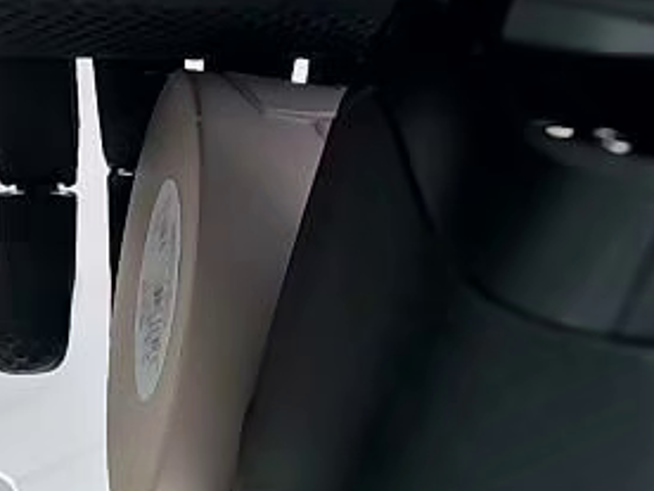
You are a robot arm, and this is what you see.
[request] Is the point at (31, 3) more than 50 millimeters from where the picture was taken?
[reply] Yes
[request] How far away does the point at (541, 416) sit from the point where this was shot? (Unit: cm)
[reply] 6.1 centimeters
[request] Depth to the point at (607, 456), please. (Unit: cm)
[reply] 6.2 centimeters
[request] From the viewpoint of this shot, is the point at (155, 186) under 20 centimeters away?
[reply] Yes
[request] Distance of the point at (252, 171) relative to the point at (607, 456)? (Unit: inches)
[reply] 1.9 inches
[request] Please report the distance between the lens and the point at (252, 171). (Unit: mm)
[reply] 89 millimeters
